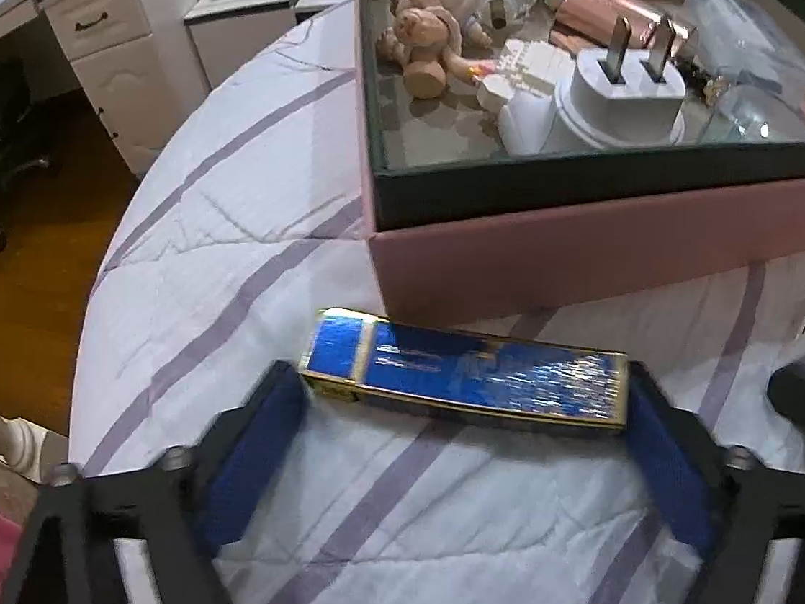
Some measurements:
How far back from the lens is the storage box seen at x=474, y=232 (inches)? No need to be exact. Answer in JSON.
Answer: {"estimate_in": 4}
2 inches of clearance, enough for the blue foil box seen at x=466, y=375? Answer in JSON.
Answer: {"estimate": true}
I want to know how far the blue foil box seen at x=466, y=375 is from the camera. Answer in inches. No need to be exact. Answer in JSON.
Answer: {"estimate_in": 4}
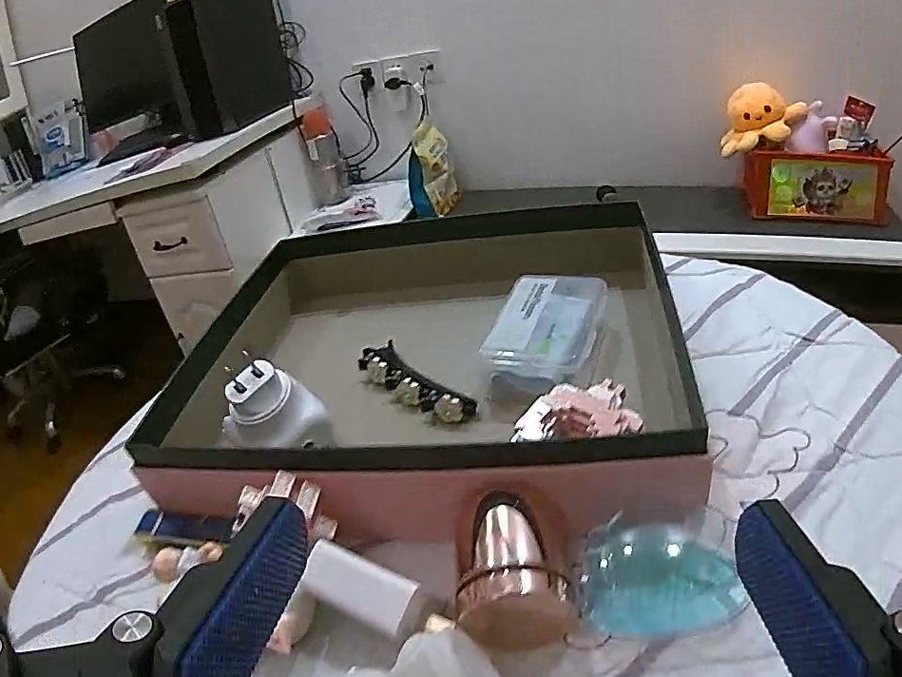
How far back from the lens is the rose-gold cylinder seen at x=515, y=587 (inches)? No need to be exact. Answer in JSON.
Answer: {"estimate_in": 8}
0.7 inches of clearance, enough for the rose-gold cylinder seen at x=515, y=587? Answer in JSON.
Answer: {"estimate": false}
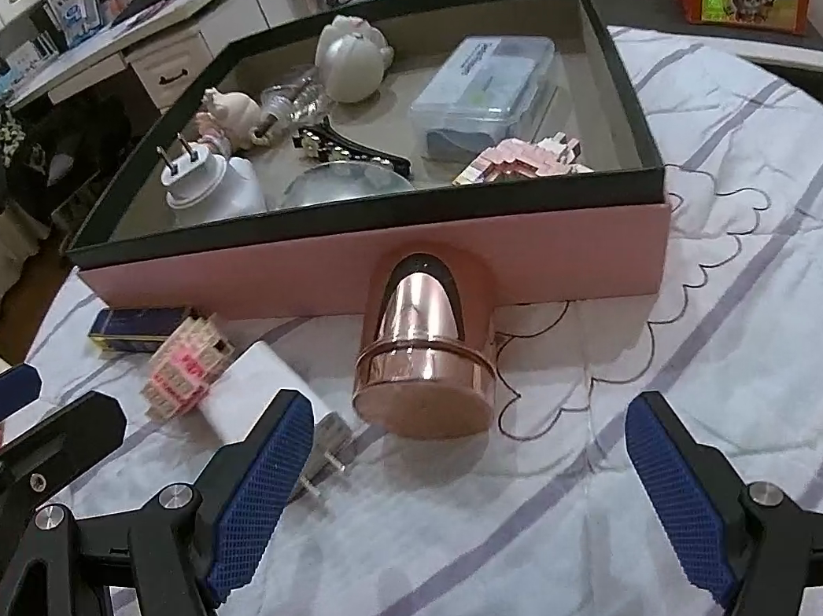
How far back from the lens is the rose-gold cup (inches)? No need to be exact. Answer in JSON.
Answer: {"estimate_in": 5}
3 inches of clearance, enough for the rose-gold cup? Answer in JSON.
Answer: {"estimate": true}
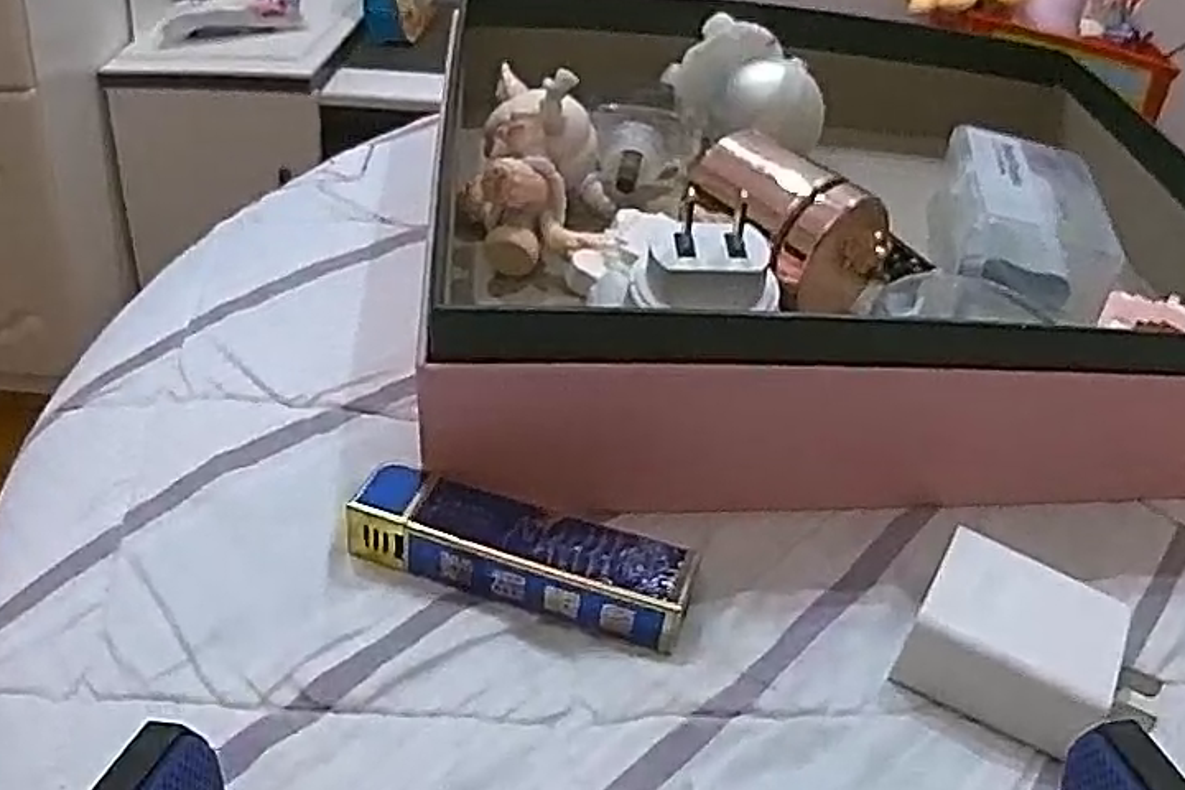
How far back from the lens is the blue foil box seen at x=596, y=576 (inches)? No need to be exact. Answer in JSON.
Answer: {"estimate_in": 9}
